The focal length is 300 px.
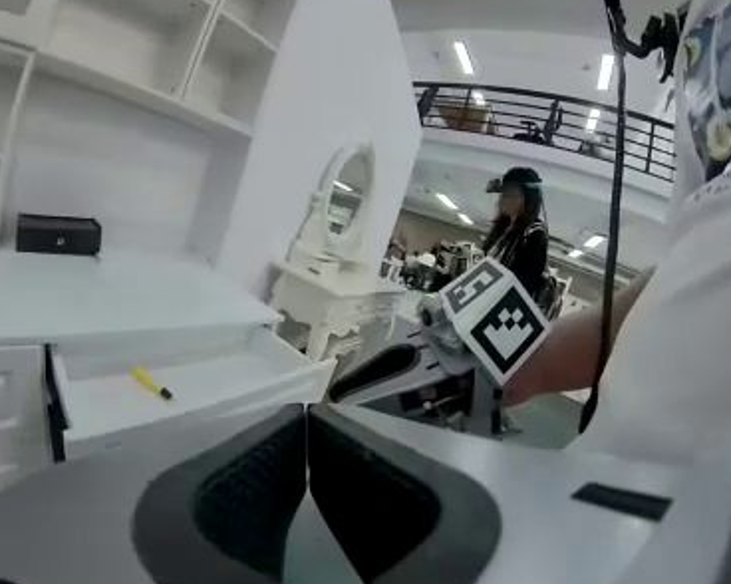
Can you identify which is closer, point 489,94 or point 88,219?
point 88,219

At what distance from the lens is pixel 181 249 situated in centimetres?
103.3

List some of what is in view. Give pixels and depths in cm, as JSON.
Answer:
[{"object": "screwdriver", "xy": [153, 386], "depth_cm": 50.7}]

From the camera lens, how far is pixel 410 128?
7.419 ft

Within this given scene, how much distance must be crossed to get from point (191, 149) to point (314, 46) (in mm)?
812

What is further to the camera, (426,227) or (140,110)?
(426,227)

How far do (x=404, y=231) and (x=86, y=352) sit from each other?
18.578 ft

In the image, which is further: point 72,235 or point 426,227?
point 426,227

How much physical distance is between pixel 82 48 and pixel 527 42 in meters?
5.785

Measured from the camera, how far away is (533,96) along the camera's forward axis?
12.281 ft

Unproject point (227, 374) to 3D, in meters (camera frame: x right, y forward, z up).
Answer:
(-0.330, 0.674, -0.209)

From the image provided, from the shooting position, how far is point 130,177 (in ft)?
2.465

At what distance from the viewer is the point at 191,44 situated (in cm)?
58.3

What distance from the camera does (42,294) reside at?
385 mm

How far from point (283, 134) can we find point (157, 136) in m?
0.593

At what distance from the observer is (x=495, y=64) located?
4064 mm

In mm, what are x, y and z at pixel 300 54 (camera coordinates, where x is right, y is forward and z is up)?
(-259, 1098, 1086)

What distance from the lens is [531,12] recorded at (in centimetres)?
312.4
